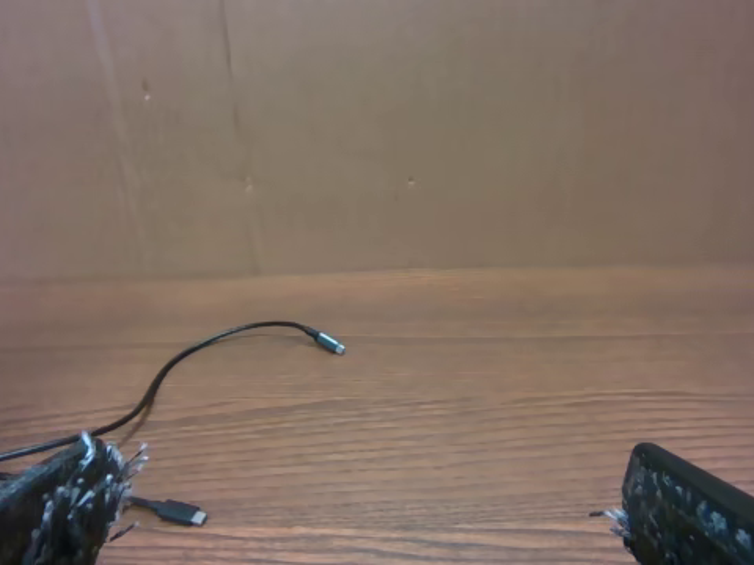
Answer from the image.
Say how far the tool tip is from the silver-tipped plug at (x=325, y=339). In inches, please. Something like 15.2 inches.
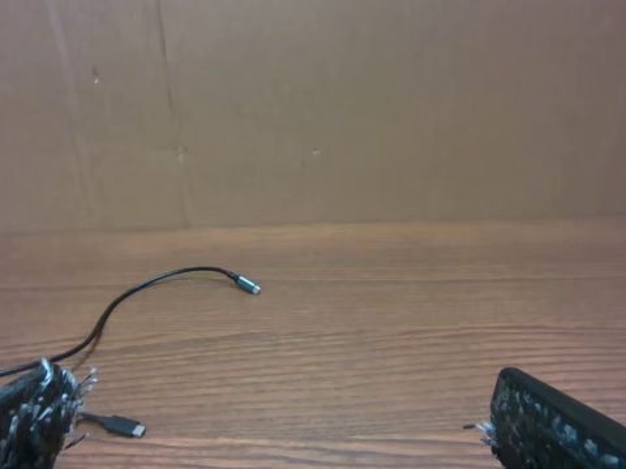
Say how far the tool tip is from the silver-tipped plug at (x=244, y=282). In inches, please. Something like 15.1 inches.
